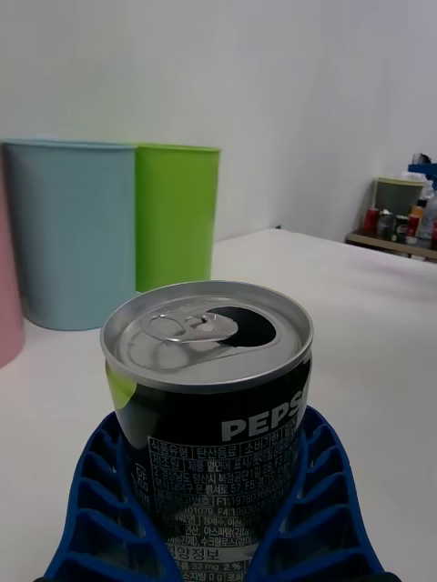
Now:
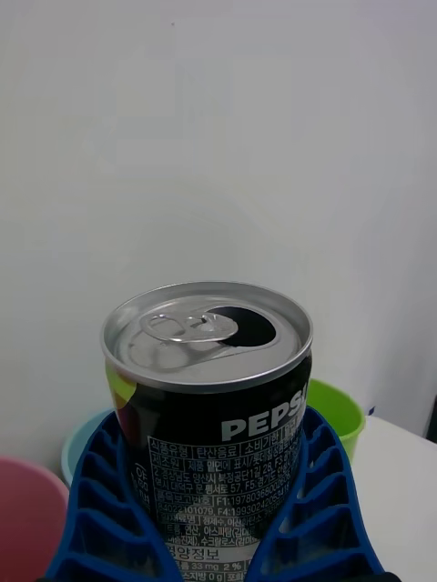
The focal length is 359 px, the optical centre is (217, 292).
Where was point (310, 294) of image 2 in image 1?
[199, 89]
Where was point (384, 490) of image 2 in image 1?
[271, 254]
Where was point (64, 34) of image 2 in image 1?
out of view
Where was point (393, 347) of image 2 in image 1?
[294, 170]
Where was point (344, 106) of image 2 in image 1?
out of view
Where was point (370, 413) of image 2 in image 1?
[276, 228]
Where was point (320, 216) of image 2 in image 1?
[198, 11]
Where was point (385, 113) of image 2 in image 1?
out of view
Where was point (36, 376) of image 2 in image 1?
out of view
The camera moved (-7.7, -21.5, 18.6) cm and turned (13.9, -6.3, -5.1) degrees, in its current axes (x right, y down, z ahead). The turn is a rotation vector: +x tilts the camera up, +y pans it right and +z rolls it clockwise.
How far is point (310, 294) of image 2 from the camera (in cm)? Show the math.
In image 1: (199, 89)
Lens distortion: small
With the camera's turn undone = (199, 89) rotated by (-13.9, 6.3, 5.1) degrees = (251, 192)
Disparity in y = 192 - 294 = -102 px
Pixels from centre = 192 - 292 = -100 px
Depth = (focal length × move down - pixels from centre × move ahead) / disparity = (359 × (-21.5) - (-100) × 18.6) / (-102) = (-7718.5 - (-1860)) / (-102) = -5858.5 / (-102) = 57.4 cm
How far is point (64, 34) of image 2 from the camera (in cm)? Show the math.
In image 1: out of view, so can't triangulate
Depth ≈ 26.0 cm
